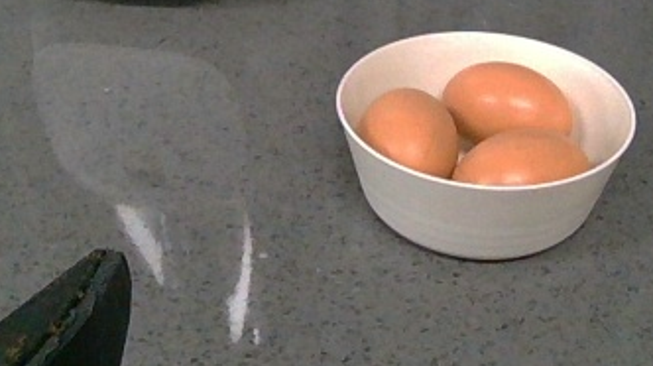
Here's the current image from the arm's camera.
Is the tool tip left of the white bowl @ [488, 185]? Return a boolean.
true
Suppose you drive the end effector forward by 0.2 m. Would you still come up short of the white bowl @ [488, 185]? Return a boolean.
false
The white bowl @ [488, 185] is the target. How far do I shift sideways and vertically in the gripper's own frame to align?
right 0.032 m; down 0.091 m
